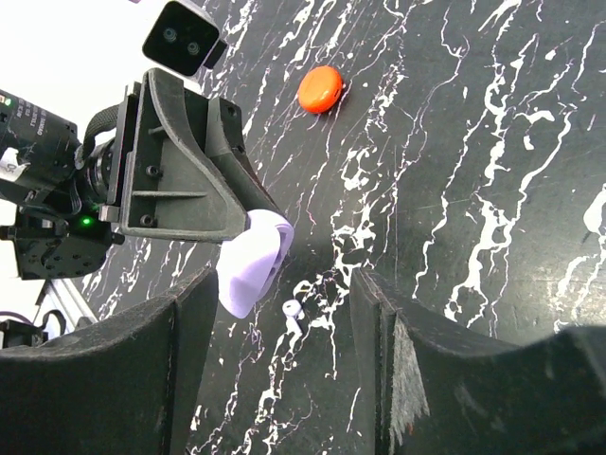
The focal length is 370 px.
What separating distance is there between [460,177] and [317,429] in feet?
0.750

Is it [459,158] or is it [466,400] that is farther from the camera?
[459,158]

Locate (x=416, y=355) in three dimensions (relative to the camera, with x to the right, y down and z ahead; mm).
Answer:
(22, 24, 72)

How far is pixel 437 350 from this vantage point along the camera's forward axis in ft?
0.205

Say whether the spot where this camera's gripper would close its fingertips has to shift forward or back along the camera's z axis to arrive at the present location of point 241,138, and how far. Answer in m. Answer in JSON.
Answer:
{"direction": "forward", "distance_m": 0.109}

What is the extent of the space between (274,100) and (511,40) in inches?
10.14

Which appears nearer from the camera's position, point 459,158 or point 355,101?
point 459,158

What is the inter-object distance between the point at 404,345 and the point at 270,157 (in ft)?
1.207

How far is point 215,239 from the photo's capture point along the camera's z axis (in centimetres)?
19.2

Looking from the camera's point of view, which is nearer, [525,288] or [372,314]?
[372,314]

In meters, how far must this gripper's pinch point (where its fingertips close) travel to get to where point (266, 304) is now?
0.228

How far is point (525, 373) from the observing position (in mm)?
44

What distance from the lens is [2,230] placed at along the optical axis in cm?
27.4

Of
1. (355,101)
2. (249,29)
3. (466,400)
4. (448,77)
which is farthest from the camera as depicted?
(249,29)

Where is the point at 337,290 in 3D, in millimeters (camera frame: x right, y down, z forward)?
(29, 51, 323)

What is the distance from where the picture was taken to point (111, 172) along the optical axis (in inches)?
8.91

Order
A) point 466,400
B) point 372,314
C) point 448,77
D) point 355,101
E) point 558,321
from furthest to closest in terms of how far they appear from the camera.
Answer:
point 355,101 > point 448,77 > point 558,321 > point 372,314 > point 466,400

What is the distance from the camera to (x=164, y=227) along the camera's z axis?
216 millimetres

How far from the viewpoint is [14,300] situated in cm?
72.0

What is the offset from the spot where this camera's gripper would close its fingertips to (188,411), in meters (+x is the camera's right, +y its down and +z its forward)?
(-0.026, 0.037, -0.040)

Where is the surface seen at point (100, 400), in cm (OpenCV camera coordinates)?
(-3.2, 2.7, 5.9)

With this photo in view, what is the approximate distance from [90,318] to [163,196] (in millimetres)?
501

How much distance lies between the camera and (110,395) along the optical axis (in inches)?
2.44

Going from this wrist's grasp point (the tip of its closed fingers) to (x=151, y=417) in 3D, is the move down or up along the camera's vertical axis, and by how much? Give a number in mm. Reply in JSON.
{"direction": "down", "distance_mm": 23}

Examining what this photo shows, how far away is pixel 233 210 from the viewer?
186 mm

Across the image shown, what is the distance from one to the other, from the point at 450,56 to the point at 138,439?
346 mm

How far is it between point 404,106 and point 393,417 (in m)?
0.296
